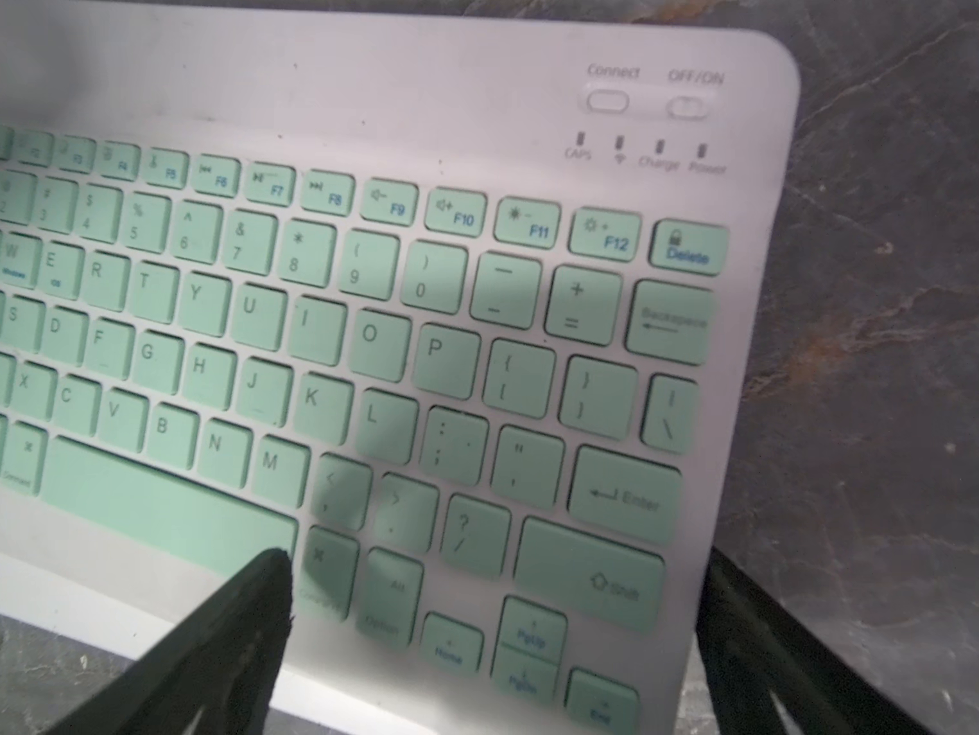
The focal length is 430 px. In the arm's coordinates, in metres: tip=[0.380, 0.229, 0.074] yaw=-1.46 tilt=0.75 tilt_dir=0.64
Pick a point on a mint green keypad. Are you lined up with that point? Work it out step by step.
Mint green keypad: at (472, 540)
Where the gripper would land if lowered vertically: (501, 576)
Gap right in the picture ≈ -0.006 m
Gap up in the picture ≈ 0.007 m
Picture right, in the arm's axes = (cos(yaw), sin(yaw)) = (cos(-1.46), sin(-1.46)) = (0.111, -0.994)
Picture up, in the arm's axes = (-sin(yaw), cos(yaw)) = (0.994, 0.111)
Move = gap right · picture right + gap up · picture up = -0.006 · (0.111, -0.994) + 0.007 · (0.994, 0.111) = (0.006, 0.007) m
Target = tip + move = (0.380, 0.229) + (0.006, 0.007) = (0.386, 0.236) m
Distance to move = √(0.006² + 0.007²) = 0.009 m
Lined up (within 0.02 m)? 0.009 < 0.02, so yes
